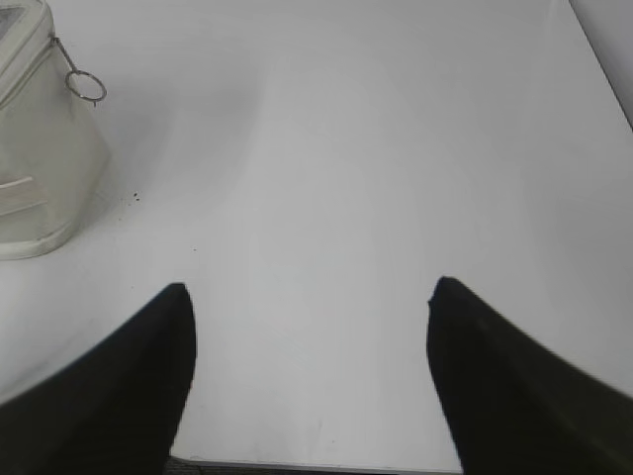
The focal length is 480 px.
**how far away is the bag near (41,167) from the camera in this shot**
Roughly 34 centimeters

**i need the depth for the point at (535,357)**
Roughly 8 centimeters

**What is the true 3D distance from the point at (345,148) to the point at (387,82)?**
Roughly 11 centimeters

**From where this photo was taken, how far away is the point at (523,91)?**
Roughly 52 centimeters

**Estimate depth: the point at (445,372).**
Roughly 11 centimeters

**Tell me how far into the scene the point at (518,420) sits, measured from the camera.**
Roughly 7 centimeters

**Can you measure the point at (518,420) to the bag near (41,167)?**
Roughly 36 centimeters

